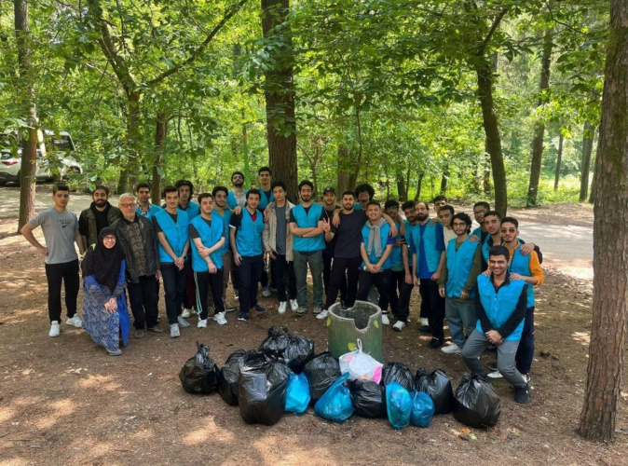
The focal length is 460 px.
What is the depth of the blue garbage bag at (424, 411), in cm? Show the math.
Endpoints: (422, 391), (422, 427)
Real size ≈ 31.4 cm
Size in the image = 427 − 391 = 36 px
Distance = focal length × real size ÷ size in the image = 460 × 31.4 ÷ 36 = 401.2 cm
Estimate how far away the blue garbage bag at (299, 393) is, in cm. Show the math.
Endpoints: (298, 373), (297, 414)
Real size ≈ 37.0 cm
Size in the image = √((298 − 297)² + (414 − 373)²) = 41 px
Distance = focal length × real size ÷ size in the image = 460 × 37.0 ÷ 41 = 415.1 cm
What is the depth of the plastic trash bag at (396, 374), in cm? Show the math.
Endpoints: (382, 376), (413, 376)
Real size ≈ 28.9 cm
Size in the image = 413 − 382 = 31 px
Distance = focal length × real size ÷ size in the image = 460 × 28.9 ÷ 31 = 428.8 cm
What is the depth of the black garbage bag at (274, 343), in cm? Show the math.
Endpoints: (282, 329), (268, 356)
Real size ≈ 31.2 cm
Size in the image = √((282 − 268)² + (356 − 329)²) = 30 px
Distance = focal length × real size ÷ size in the image = 460 × 31.2 ÷ 30 = 478.4 cm
